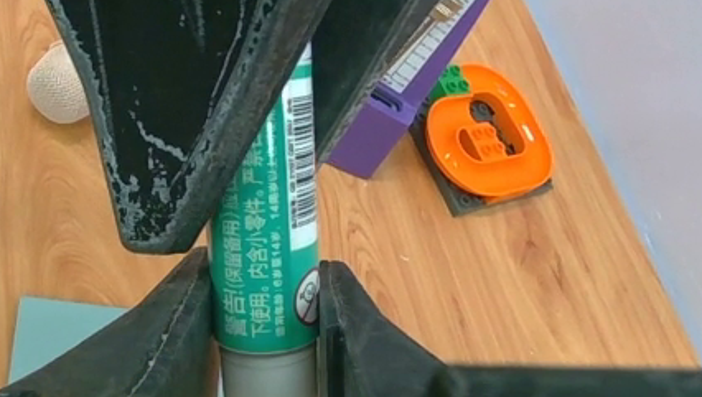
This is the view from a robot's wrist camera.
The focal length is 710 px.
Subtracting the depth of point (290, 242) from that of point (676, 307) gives 56.7 centimetres.
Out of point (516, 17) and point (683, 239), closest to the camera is point (683, 239).
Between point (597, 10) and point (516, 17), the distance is 8.4 centimetres.
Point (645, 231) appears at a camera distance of 71.0 centimetres.
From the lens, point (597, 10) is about 74.8 centimetres away.
